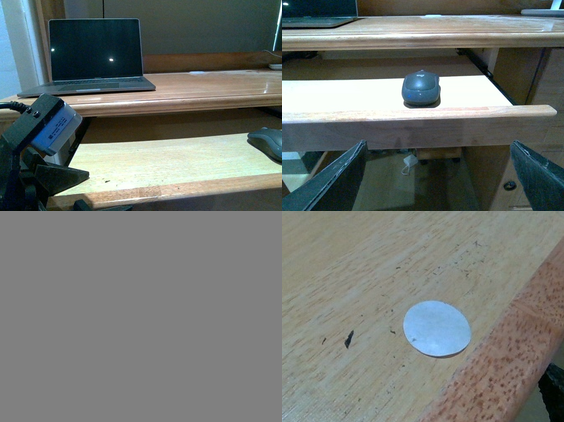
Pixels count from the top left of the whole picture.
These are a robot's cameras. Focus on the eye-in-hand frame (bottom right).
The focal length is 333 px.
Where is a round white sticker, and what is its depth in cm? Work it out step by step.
Position in the image: (438, 327)
Endpoints: (403, 329), (470, 329)
Size in pixels = 470 - 403 = 67 px
Real size ≈ 2.4 cm
Depth = focal length * real size / size in pixels = 333 * 2.4 / 67 = 11.9 cm
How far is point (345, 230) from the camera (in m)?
0.15
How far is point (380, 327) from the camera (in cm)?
11.9
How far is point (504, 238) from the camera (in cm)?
15.2
